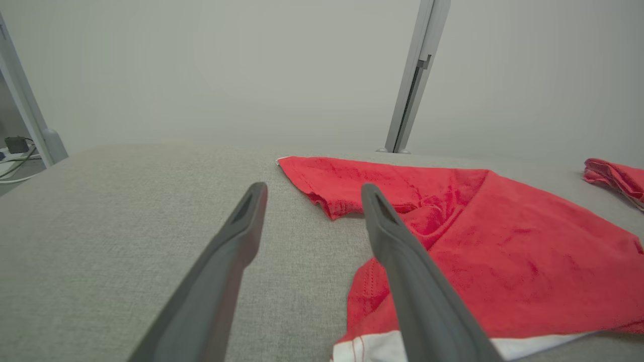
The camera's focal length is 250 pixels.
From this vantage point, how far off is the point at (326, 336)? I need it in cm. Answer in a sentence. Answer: The camera is separated from the point at (326, 336) by 16.4cm.
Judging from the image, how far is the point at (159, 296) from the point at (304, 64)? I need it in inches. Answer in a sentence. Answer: The point at (159, 296) and the point at (304, 64) are 22.6in apart.
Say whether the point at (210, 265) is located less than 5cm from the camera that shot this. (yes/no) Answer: no
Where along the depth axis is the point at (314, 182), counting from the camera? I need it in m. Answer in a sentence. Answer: Along the camera's viewing axis, the point at (314, 182) is 0.305m out.
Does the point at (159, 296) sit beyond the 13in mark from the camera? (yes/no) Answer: no
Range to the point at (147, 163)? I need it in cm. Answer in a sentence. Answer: In camera coordinates, the point at (147, 163) has a depth of 34.3cm.
